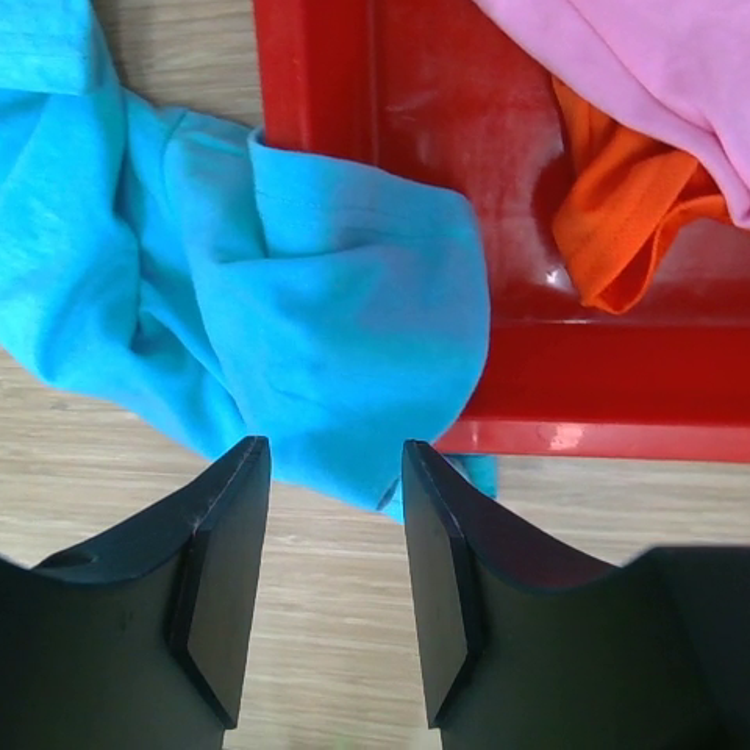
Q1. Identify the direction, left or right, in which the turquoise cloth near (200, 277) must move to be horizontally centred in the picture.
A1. right

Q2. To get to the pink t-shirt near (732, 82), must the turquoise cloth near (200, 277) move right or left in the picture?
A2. right

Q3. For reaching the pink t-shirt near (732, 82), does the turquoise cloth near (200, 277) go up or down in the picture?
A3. up

